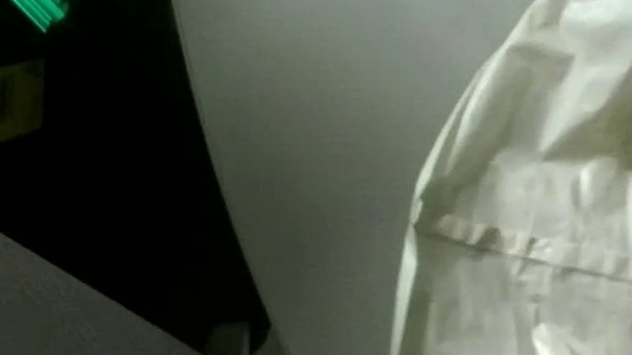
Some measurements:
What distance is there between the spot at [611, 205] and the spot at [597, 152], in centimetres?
1.2 centimetres
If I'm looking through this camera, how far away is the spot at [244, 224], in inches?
11.7 inches
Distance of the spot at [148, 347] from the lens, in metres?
2.068 metres
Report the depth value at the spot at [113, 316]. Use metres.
2.087 metres
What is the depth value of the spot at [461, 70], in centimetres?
24.1 centimetres
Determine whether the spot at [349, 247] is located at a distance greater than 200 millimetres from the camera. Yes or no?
yes
